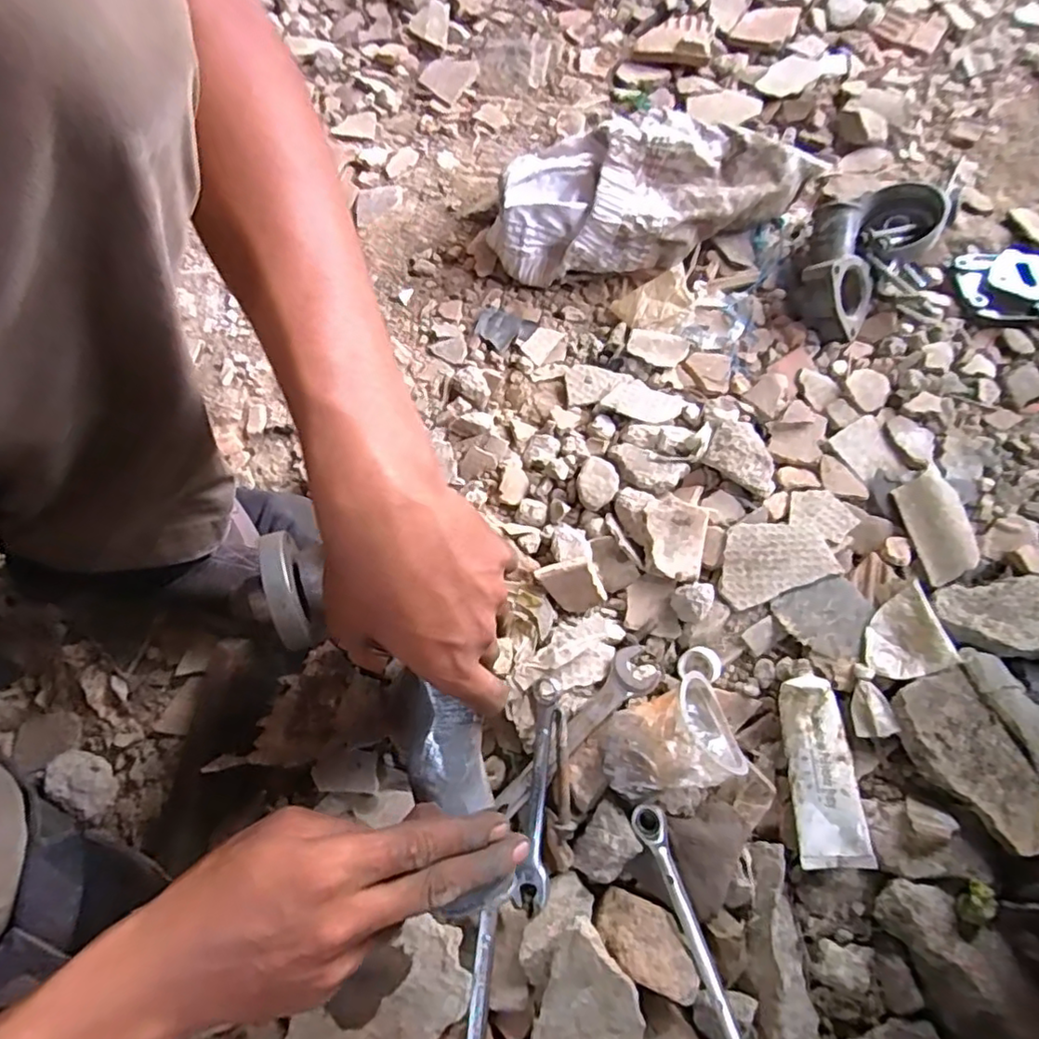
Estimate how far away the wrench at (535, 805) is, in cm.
42.4
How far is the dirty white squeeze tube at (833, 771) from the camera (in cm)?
42.1
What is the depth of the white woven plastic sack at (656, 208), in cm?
57.7
